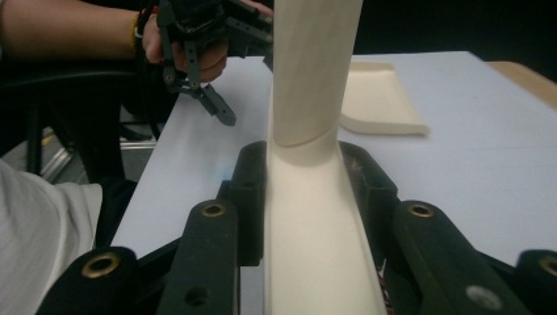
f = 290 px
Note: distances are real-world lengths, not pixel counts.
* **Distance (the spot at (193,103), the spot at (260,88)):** 9.6 cm
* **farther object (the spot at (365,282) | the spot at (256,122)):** the spot at (256,122)
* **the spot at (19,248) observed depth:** 21.9 cm
